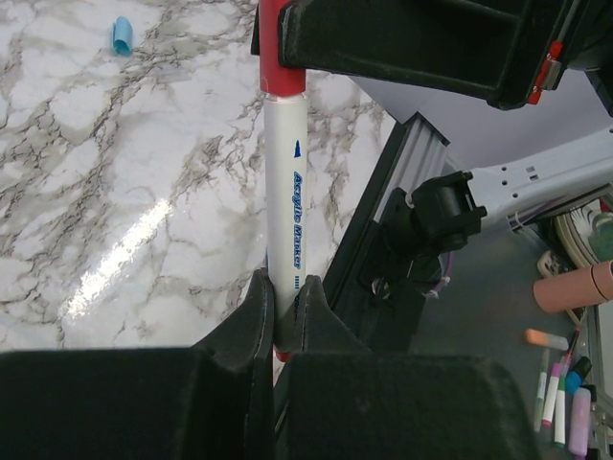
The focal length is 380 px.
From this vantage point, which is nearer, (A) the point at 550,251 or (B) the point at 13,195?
(B) the point at 13,195

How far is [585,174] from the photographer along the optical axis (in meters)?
0.392

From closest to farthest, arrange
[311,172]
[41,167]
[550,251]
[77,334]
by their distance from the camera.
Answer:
[77,334], [41,167], [311,172], [550,251]

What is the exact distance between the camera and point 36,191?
341 millimetres

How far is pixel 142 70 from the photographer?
448 mm

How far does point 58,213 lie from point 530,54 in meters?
0.379

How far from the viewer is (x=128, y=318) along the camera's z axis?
0.342m

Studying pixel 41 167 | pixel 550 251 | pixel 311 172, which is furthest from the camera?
pixel 550 251

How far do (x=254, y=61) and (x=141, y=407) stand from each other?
0.596 metres

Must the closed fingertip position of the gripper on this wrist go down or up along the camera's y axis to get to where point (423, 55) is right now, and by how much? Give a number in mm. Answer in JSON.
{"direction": "up", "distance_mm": 74}

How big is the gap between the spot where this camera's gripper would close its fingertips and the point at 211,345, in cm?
7.2

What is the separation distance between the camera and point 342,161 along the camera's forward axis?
57.5cm

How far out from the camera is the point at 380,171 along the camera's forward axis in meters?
0.616

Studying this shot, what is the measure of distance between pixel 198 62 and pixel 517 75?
0.470 meters

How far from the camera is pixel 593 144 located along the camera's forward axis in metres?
0.396

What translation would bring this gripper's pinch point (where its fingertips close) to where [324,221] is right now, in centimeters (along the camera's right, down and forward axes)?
(2.7, -3.6, 36.1)

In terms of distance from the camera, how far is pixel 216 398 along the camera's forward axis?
0.151 ft

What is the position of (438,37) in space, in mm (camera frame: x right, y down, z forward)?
(40, -60, 114)

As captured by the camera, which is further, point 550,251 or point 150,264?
point 550,251

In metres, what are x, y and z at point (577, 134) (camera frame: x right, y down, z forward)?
(0.468, -0.174, 0.648)

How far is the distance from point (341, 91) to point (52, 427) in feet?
2.198

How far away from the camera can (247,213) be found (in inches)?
17.76

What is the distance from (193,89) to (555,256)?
0.774 metres

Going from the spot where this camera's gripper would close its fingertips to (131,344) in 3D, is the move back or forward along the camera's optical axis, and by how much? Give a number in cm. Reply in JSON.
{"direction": "forward", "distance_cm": 18.6}

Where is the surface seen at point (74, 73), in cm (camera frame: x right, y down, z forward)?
(-25.5, -17.5, 40.2)

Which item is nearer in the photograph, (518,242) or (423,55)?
(423,55)

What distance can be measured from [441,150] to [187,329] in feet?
1.935
